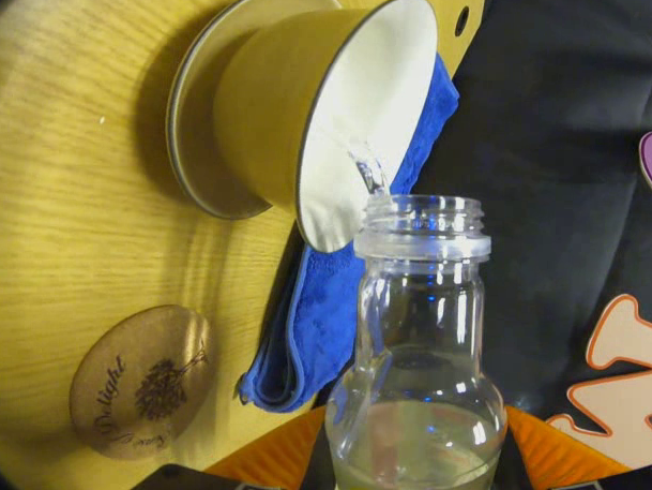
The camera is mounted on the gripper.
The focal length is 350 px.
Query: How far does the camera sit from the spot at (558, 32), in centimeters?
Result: ~42.1 cm.
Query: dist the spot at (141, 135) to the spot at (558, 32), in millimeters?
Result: ~707 mm.
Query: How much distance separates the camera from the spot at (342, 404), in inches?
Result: ~3.7 in.
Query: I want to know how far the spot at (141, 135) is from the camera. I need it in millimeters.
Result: ~126 mm.
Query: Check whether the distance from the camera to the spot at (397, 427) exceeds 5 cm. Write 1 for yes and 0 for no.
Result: 1
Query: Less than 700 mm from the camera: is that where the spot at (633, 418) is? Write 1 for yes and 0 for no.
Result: 1
